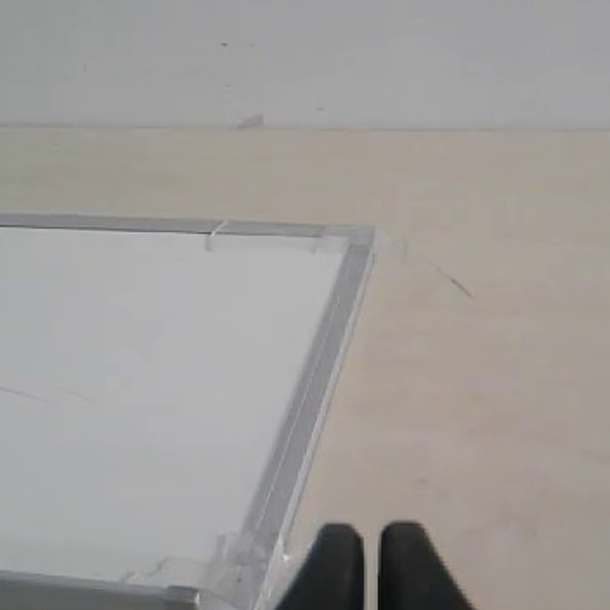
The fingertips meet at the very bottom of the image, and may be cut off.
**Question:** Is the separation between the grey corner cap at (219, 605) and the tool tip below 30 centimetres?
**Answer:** Yes

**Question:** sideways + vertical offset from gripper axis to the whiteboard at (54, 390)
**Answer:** To line the gripper up with the whiteboard at (54, 390) in its own frame, it should move 0.158 metres to the left and 0.094 metres down.

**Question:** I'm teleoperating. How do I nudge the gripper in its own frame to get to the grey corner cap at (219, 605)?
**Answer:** The TCP reaches the grey corner cap at (219, 605) after a tool-frame translation of 0.054 metres to the left, 0.114 metres down and 0.147 metres forward.

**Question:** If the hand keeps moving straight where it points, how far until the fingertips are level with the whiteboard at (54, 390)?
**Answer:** In the gripper's forward direction, the gap from the tips to the whiteboard at (54, 390) measures 0.293 metres.

